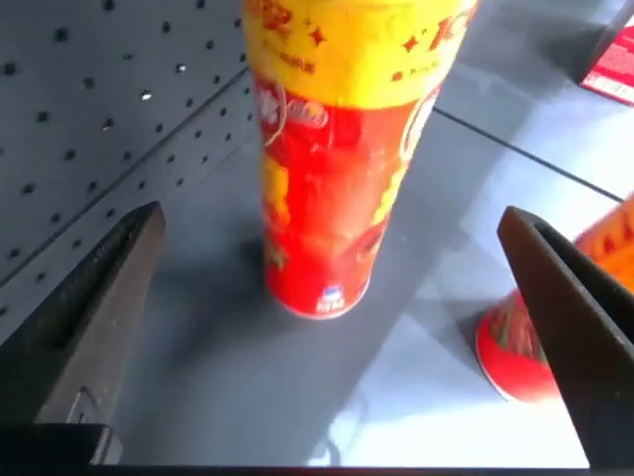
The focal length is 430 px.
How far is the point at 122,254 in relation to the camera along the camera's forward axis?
96 millimetres

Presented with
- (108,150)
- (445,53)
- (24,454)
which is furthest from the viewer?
(108,150)

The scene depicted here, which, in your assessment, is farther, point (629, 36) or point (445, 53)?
point (629, 36)

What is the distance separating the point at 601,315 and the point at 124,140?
227 millimetres

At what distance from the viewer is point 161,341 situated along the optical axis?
0.25m

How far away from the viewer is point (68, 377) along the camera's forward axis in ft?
0.23

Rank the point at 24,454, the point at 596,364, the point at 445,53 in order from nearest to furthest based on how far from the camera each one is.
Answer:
the point at 24,454
the point at 596,364
the point at 445,53

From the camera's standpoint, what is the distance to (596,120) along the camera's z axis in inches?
14.43

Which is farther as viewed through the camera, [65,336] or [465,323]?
[465,323]

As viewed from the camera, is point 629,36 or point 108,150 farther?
point 629,36

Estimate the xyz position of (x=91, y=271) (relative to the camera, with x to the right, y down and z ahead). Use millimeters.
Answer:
(-47, 7, 89)

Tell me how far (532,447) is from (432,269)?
0.370 ft

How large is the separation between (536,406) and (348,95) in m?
0.22

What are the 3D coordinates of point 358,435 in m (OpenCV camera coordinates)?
(0.022, 0.105, 0.231)

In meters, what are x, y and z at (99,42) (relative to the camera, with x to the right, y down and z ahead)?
(-0.098, -0.088, 0.192)

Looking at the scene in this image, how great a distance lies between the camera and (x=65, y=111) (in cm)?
19.3

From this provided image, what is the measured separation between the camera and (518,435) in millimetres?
237

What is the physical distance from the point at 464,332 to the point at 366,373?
2.60 inches

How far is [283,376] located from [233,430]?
0.04m

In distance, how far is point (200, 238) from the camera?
0.28 metres

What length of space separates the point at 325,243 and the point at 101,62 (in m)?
0.13

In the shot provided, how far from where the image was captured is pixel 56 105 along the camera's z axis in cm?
18.7

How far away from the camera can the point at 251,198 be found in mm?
304
